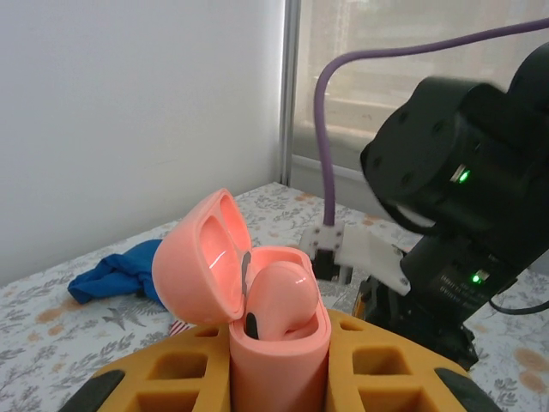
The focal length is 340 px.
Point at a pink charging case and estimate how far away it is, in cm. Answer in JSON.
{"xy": [201, 261], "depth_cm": 6.1}
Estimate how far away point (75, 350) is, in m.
0.44
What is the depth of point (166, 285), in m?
0.06
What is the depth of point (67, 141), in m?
0.60
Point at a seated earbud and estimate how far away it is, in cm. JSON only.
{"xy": [283, 293], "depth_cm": 6.8}
